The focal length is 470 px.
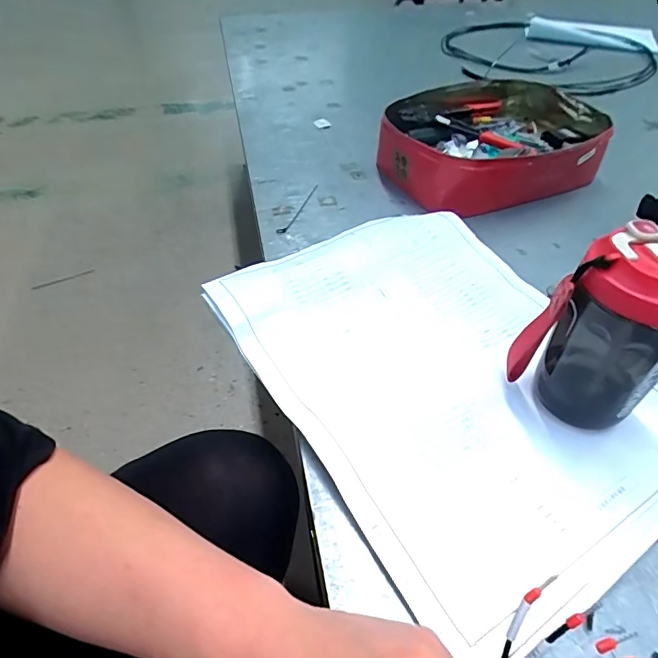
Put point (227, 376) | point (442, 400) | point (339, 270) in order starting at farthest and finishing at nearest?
point (227, 376) > point (339, 270) > point (442, 400)

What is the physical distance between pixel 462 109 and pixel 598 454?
59.1cm

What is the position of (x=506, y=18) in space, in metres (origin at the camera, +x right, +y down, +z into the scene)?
(0.591, -1.032, 1.555)

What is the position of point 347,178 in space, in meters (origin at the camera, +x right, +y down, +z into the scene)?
(0.027, -0.219, 0.683)

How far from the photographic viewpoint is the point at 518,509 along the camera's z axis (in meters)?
0.339

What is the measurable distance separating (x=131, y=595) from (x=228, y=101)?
199.5 centimetres

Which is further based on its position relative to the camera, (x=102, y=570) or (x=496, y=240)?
(x=496, y=240)

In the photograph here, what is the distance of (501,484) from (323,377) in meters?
0.168

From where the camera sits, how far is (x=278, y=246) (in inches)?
22.07

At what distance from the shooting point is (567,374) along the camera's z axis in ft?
1.265

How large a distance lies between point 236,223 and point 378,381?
103.8 centimetres

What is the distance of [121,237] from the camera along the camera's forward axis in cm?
127.8

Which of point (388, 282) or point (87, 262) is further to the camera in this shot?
point (87, 262)

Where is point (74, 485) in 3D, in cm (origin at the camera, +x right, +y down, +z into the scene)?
(-15.5, 9.6, 28.6)

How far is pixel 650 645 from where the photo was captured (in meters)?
0.283

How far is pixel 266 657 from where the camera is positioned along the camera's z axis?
0.208 meters

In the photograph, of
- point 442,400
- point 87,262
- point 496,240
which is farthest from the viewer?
point 87,262

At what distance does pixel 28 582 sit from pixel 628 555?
14.48 inches

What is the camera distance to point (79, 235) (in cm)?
125.5

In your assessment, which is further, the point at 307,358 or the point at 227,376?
the point at 227,376

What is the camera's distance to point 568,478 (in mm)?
357

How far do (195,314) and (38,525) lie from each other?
846mm

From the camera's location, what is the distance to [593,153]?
63.4cm
